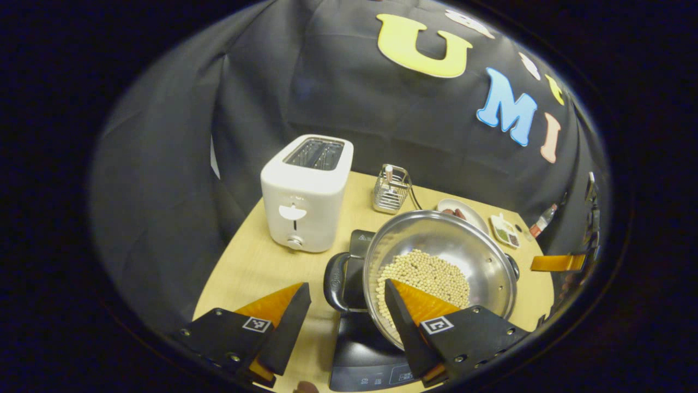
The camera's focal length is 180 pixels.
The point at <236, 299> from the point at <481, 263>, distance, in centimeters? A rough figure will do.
I'd say 44 cm.

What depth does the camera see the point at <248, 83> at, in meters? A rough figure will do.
It's 0.38 m away.

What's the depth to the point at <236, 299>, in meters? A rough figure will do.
It's about 0.20 m away.

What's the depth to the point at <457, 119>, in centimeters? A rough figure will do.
About 45 cm from the camera.

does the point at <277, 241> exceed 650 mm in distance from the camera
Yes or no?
No.

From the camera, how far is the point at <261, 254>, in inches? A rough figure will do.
Close to 11 in.

